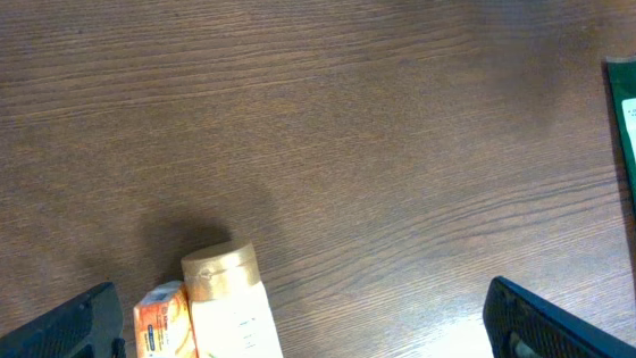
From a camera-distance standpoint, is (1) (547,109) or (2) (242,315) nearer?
(2) (242,315)

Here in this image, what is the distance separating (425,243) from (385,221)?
0.040m

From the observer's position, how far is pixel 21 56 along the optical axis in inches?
9.44

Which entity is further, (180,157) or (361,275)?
(361,275)

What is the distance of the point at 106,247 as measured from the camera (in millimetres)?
248

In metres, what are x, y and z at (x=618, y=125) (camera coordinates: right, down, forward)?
(0.294, -0.052, 0.366)

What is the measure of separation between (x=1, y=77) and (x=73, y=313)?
24.7cm

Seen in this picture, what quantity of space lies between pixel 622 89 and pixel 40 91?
1.656 ft

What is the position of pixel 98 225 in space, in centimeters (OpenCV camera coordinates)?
(-15.1, 3.2, 24.7)

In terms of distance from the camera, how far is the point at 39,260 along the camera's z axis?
0.777 ft

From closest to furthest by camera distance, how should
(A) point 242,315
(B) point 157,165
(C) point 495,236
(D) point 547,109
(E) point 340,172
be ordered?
(A) point 242,315 → (B) point 157,165 → (E) point 340,172 → (C) point 495,236 → (D) point 547,109

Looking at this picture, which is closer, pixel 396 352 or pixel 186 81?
pixel 186 81

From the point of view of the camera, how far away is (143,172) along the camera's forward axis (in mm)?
256

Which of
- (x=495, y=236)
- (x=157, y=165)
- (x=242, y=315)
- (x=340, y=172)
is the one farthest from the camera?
(x=495, y=236)

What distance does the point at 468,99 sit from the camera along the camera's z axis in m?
0.326

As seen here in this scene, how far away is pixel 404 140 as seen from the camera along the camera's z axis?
1.012ft

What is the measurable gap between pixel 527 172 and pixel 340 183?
17.8 centimetres

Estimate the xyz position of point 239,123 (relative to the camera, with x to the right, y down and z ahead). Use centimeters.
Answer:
(-5.9, -4.2, 27.5)

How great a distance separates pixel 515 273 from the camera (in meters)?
0.329

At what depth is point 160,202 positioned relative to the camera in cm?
25.8

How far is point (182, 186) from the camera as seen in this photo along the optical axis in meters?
0.262

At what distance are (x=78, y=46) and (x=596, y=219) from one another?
463mm

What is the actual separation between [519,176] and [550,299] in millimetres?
113
